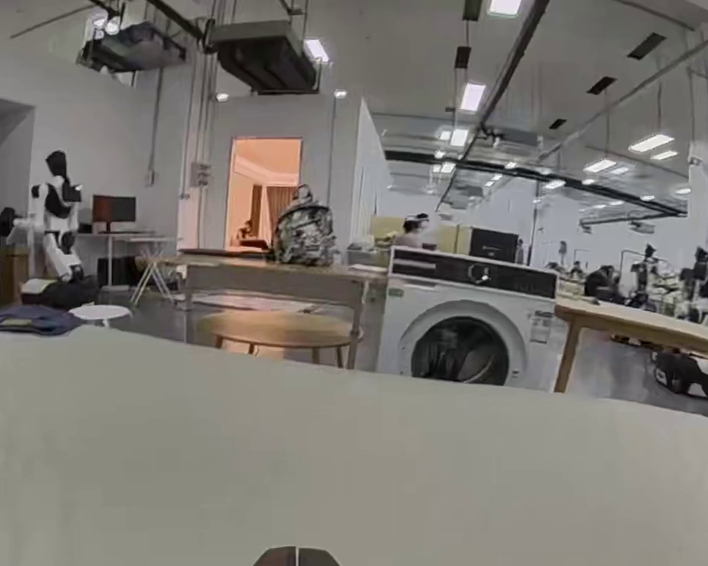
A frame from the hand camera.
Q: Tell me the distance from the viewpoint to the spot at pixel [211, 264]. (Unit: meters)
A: 1.59 metres
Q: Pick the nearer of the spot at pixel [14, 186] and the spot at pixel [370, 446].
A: the spot at pixel [370, 446]
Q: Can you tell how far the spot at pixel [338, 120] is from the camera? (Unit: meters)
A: 6.38 metres
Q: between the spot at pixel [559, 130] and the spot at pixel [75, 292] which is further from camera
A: the spot at pixel [559, 130]
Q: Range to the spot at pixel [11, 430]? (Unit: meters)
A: 0.43 metres
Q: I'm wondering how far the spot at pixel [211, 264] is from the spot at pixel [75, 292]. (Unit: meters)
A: 2.50 metres
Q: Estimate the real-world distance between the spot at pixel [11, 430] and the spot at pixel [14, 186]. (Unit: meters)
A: 5.13 metres
